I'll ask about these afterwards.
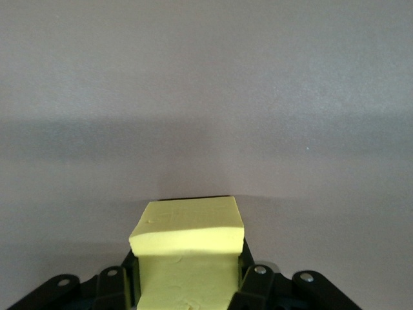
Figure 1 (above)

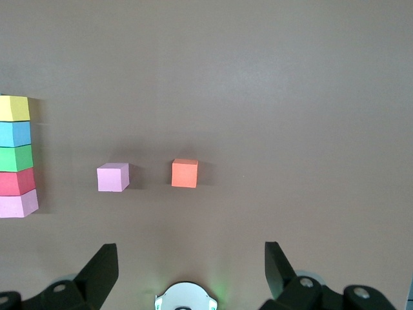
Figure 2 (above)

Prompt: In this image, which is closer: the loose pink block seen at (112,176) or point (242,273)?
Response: The loose pink block seen at (112,176) is nearer.

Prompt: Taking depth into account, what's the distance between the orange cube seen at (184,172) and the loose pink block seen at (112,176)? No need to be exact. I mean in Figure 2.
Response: Somewhere around 178 mm.

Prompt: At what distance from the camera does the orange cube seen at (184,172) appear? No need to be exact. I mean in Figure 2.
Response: The orange cube seen at (184,172) sits about 622 mm away.

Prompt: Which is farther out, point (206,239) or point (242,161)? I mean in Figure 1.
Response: Probably point (242,161).

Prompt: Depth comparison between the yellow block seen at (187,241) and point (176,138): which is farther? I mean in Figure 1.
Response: Point (176,138) is farther.

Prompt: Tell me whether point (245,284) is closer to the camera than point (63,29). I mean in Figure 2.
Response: No

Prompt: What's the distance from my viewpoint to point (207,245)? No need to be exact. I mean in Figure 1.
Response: It's about 127 mm away.

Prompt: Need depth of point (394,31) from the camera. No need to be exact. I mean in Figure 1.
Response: Roughly 169 mm.

